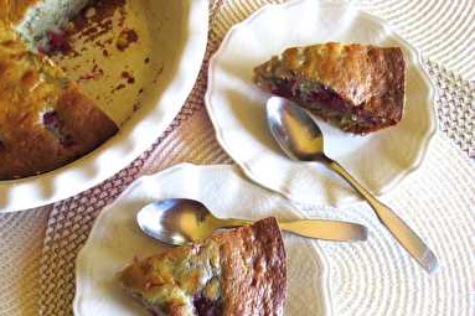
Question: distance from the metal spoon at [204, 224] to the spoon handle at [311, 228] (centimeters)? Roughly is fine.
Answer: Roughly 7 centimeters in a straight line.

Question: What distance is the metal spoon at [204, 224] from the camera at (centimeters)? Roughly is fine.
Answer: Estimated at 64 centimeters.

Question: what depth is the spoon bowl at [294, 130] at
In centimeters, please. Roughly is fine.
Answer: Somewhere near 67 centimeters.

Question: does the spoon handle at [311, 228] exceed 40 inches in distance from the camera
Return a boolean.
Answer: false

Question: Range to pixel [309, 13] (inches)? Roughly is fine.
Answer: It's 28 inches away.

